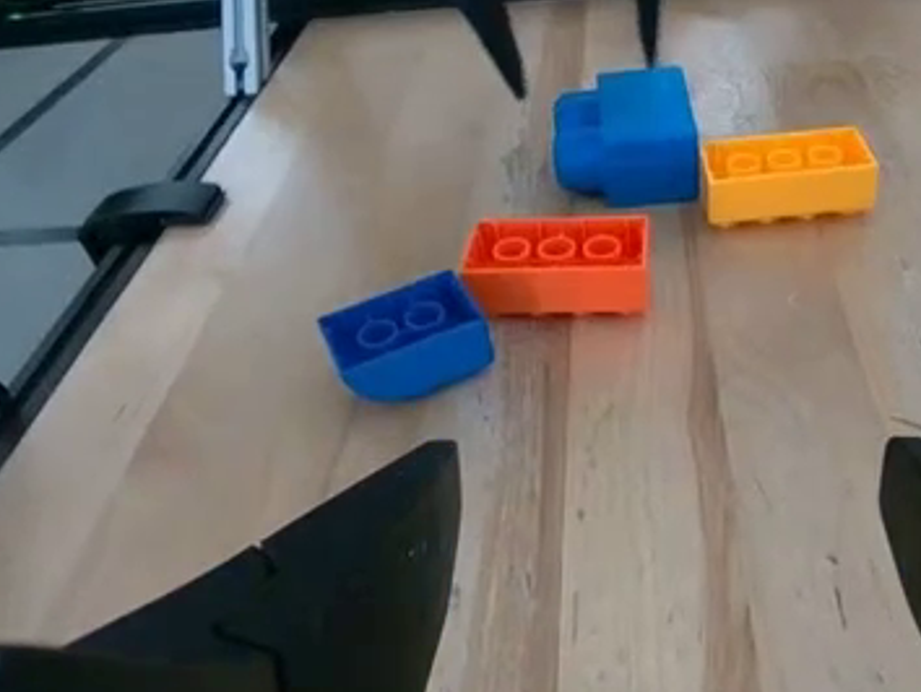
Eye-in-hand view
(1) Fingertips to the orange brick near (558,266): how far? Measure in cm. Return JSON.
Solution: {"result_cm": 19}
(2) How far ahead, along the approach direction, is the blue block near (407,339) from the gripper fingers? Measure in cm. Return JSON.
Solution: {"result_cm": 16}
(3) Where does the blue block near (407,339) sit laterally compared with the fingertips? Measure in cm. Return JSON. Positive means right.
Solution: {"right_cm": -7}
